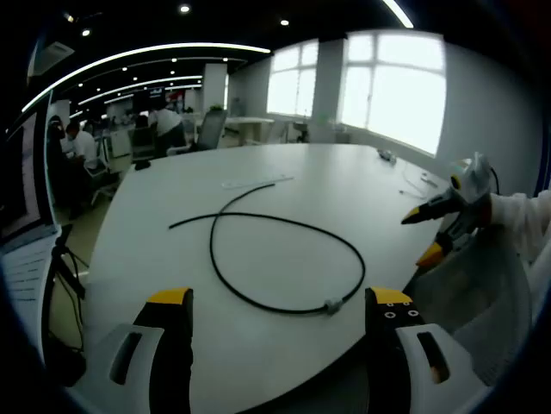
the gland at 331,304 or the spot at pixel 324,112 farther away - The spot at pixel 324,112.
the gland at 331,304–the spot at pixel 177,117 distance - 2.32m.
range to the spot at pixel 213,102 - 4.44m.
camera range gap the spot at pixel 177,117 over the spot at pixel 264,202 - 1.18m.
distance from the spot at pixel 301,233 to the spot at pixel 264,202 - 0.17m.
